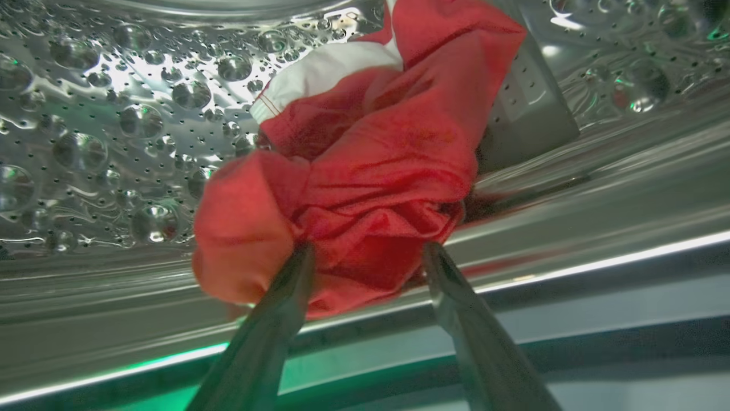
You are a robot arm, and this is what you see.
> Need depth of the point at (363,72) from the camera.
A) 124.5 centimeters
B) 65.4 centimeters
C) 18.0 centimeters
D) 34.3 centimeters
C)
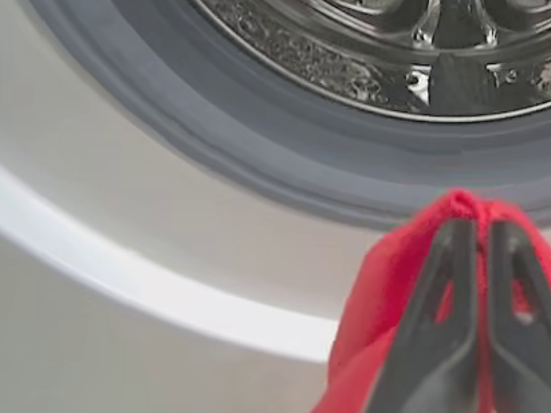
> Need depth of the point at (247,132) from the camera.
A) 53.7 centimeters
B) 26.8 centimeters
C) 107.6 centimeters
B)
